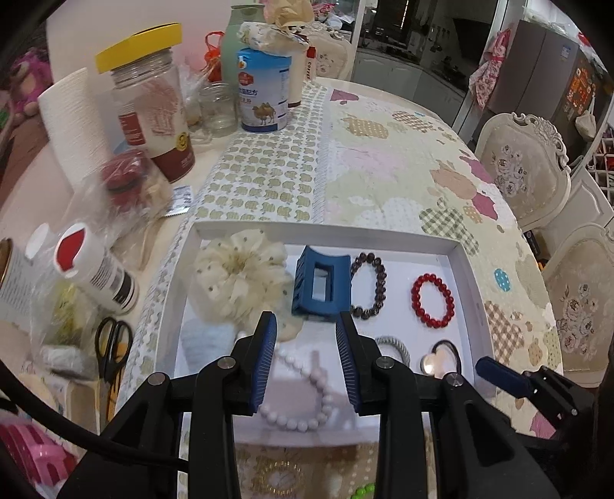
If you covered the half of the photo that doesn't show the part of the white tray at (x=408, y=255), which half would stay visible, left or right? right
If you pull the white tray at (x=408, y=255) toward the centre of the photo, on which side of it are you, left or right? left
